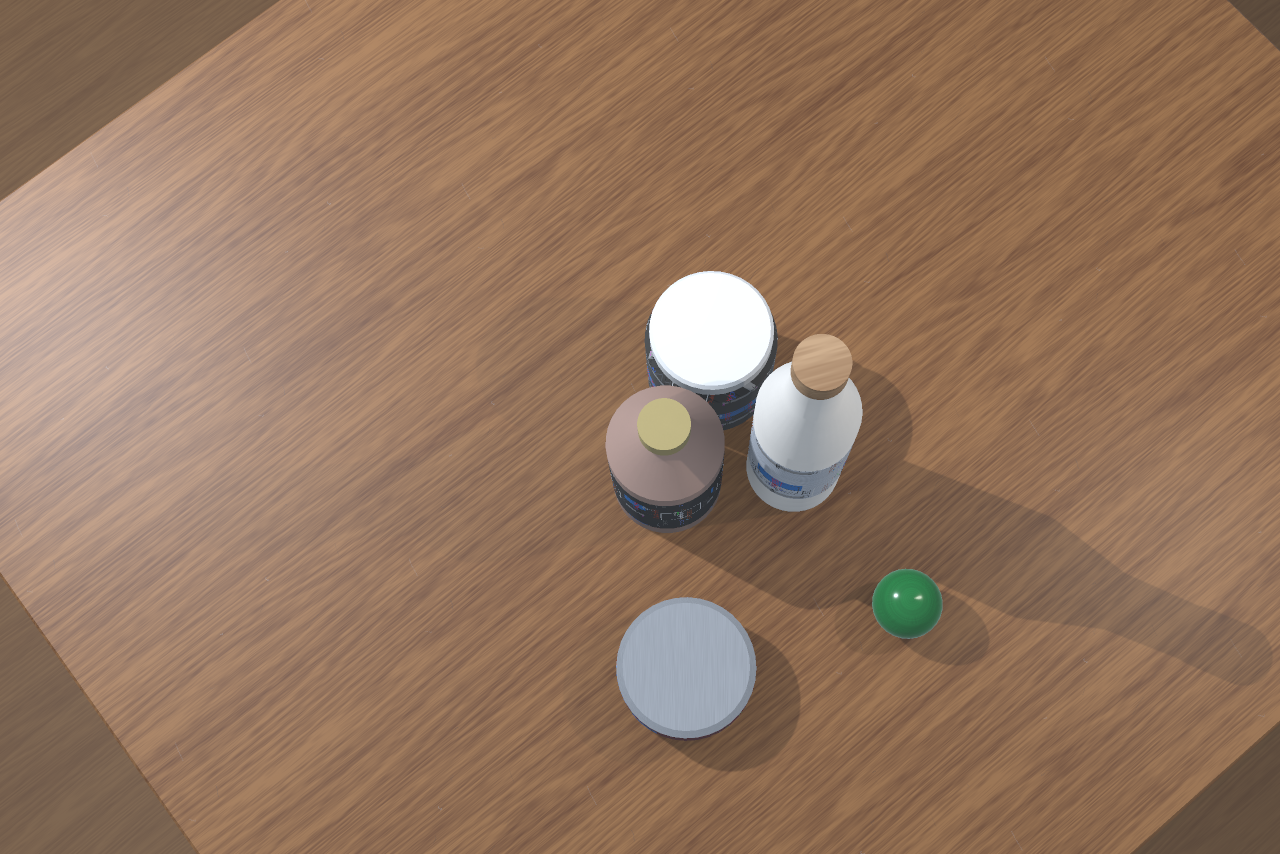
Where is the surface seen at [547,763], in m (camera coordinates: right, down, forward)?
(-0.057, 0.208, 0.967)

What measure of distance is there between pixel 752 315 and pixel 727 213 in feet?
0.469

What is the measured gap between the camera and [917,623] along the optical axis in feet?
3.098

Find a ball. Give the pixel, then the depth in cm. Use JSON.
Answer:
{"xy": [907, 603], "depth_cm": 94.2}

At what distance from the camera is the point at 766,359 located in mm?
931

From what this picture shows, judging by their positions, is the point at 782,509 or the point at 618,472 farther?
the point at 782,509

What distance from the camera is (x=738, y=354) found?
928 mm

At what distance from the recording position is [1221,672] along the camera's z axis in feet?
3.176

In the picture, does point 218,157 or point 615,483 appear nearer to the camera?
point 615,483

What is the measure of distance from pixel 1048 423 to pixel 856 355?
0.131 metres

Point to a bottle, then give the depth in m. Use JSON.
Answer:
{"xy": [804, 426], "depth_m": 0.840}

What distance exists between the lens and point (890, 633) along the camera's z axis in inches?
37.79

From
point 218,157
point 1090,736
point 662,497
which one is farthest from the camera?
point 218,157

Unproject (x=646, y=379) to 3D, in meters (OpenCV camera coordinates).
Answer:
(0.004, -0.031, 1.027)

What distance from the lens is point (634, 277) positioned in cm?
104.5

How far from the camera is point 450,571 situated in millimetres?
999

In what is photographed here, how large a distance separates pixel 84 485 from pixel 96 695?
0.137 m

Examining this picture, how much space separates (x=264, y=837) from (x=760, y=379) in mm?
414

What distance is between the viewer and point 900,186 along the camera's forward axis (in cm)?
105.5
